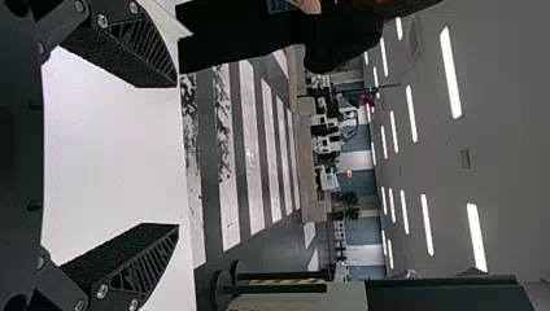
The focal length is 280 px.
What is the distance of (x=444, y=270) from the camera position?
16.688 ft

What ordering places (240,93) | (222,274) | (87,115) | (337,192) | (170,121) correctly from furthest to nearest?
1. (337,192)
2. (240,93)
3. (222,274)
4. (170,121)
5. (87,115)

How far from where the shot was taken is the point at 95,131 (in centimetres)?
45.6

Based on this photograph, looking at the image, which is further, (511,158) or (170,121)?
(511,158)

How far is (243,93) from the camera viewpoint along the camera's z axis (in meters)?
3.465

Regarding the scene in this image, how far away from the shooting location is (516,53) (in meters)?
2.463

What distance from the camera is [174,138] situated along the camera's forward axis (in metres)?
0.670

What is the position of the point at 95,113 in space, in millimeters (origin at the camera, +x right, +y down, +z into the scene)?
(-302, -67, 460)

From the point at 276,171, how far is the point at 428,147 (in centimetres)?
294.5

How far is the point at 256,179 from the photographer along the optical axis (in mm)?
3593

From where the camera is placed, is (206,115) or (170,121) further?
(206,115)

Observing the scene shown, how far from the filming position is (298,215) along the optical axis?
6.206 meters

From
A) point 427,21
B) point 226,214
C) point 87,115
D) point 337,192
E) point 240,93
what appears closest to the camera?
point 87,115

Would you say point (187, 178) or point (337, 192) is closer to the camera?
point (187, 178)

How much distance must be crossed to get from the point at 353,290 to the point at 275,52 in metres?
4.626

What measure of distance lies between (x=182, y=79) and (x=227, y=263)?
1.647 meters

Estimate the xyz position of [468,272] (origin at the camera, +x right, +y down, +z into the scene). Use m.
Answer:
(1.044, 0.654, 1.538)

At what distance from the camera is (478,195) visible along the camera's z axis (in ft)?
11.423

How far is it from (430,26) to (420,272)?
18.233 feet

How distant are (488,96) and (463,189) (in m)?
1.453

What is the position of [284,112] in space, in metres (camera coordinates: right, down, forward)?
(0.112, -0.889, 5.939)

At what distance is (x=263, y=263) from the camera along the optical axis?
3.548m

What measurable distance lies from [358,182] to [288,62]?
27.211 feet
